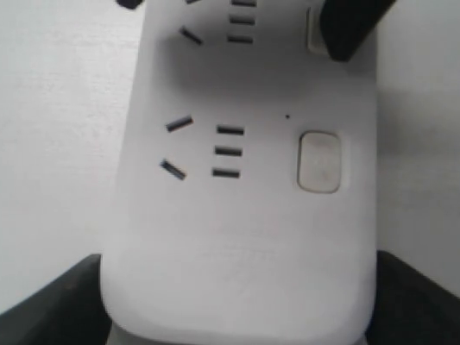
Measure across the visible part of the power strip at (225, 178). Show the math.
True span ~ 6.9 cm
Edge pixels: (117, 178), (375, 178)
Span in pixels = 375 - 117 = 258 px
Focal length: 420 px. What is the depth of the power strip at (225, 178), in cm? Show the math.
Depth = focal length * true span / span in pixels = 420 * 6.9 / 258 = 11.2 cm
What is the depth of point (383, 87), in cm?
15.8
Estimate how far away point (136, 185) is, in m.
0.110
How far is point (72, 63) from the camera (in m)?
0.159
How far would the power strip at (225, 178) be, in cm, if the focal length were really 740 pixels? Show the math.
Depth = focal length * true span / span in pixels = 740 * 6.9 / 258 = 19.8 cm
